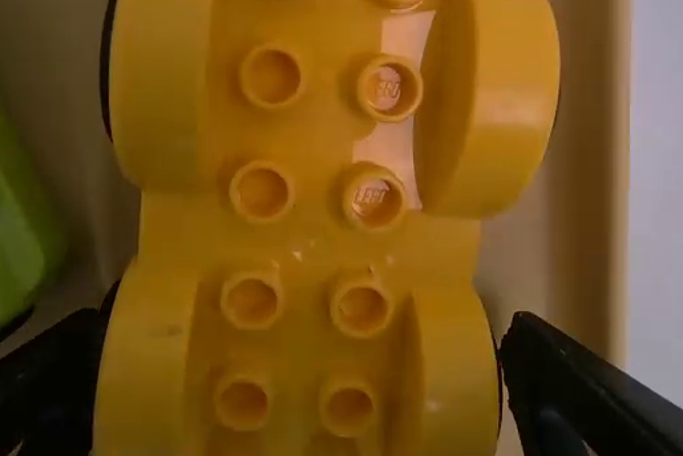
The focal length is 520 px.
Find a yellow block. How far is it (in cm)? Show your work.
Pixel: (335, 80)
Endpoints: (132, 180), (514, 196)
Size in the image = √((514 - 132)² + (196 - 180)²) = 382 px
True size ≈ 5.3 cm
Depth = focal length × true size / size in the image = 520 × 5.3 / 382 = 7.2 cm
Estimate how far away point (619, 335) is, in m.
0.10
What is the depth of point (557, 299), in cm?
10.2
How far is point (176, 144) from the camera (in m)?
0.07
